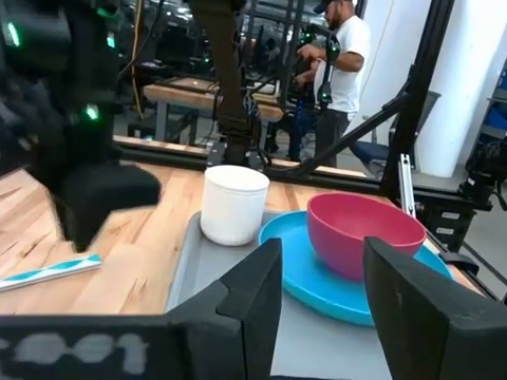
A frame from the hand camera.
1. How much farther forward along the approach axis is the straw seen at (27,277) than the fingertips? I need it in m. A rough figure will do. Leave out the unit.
0.19
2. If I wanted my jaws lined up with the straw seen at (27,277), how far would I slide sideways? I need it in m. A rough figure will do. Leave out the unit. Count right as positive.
-0.27
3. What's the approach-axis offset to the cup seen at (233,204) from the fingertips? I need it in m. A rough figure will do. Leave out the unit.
0.30
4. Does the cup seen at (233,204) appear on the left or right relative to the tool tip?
left
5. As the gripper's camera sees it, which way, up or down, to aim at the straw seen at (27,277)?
down
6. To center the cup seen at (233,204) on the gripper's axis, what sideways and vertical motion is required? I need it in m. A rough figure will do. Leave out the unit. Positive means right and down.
[-0.09, 0.10]
